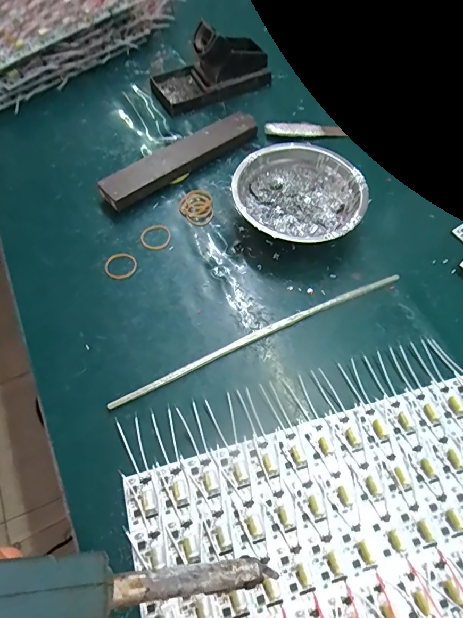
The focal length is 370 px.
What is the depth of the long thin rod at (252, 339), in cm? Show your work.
Opposite edges: (107, 405), (396, 275)
Physical span ≈ 27.7 cm
Span in pixels = √((396 − 107)² + (405 − 275)²) = 317 px
Distance from the camera = focal length × physical span ÷ span in pixels = 370 × 27.7 ÷ 317 = 32.3 cm
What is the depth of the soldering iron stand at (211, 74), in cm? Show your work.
Opposite edges: (150, 87), (263, 50)
Physical span ≈ 15.1 cm
Span in pixels = √((263 − 150)² + (87 − 50)²) = 119 px
Distance from the camera = focal length × physical span ÷ span in pixels = 370 × 15.1 ÷ 119 = 46.9 cm
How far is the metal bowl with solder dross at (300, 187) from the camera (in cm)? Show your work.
Opposite edges: (231, 193), (369, 194)
Physical span ≈ 14.0 cm
Span in pixels = √((369 − 231)² + (194 − 193)²) = 138 px
Distance from the camera = focal length × physical span ÷ span in pixels = 370 × 14.0 ÷ 138 = 37.5 cm
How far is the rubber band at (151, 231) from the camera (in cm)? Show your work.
Opposite edges: (140, 237), (171, 237)
Physical span ≈ 3.2 cm
Span in pixels = 171 − 140 = 31 px
Distance from the camera = focal length × physical span ÷ span in pixels = 370 × 3.2 ÷ 31 = 38.2 cm
